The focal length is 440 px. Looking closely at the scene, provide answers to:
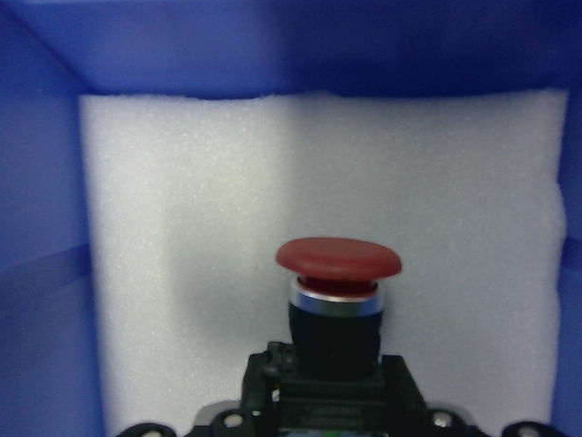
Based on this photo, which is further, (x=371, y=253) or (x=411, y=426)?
(x=371, y=253)

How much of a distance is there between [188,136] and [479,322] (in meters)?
0.127

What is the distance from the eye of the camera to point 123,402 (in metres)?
0.171

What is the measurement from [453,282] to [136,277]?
0.386 ft

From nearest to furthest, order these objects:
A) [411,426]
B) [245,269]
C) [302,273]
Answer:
[411,426]
[302,273]
[245,269]

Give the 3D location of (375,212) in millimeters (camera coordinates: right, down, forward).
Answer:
(31, -2, 161)

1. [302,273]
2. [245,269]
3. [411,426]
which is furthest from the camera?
[245,269]

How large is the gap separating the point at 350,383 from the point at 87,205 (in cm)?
11.0

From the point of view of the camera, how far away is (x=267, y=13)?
12.5 cm

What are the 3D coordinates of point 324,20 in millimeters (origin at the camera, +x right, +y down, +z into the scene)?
(10, -57, 127)

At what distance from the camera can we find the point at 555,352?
0.534 ft

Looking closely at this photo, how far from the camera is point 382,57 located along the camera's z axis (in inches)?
5.58

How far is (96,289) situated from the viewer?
6.54 inches

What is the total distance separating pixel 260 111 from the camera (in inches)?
6.21

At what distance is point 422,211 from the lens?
0.160m

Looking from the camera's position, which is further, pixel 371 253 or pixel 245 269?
pixel 245 269

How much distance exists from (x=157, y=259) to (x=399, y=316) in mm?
92

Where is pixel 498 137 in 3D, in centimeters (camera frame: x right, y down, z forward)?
(7.4, -2.9, 15.6)

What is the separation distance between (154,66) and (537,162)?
0.137 m

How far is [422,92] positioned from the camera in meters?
0.156

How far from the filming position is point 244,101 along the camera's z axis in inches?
6.21

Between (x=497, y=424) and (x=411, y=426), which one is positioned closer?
(x=411, y=426)

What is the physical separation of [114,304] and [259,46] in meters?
0.107
